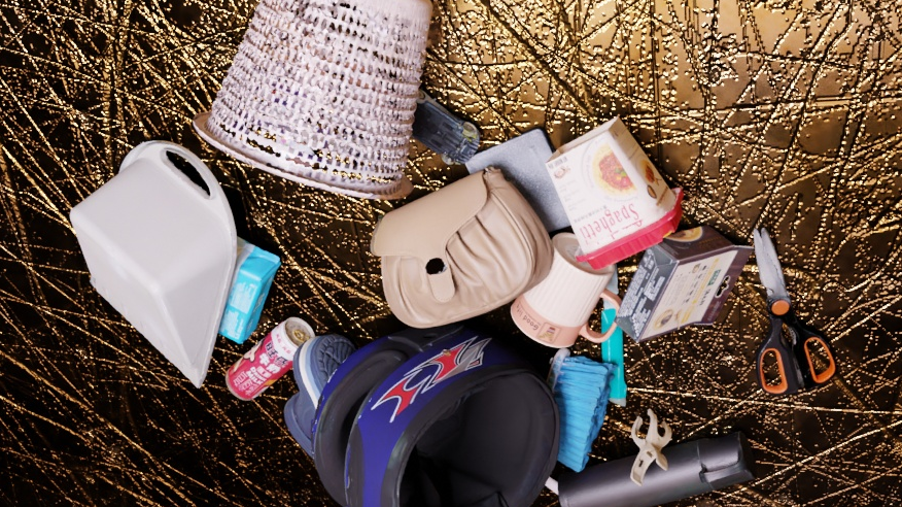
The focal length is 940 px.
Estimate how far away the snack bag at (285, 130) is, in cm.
106.9
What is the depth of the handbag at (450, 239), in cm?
104.4
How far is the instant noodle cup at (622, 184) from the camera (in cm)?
98.5
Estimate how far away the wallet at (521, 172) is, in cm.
105.2
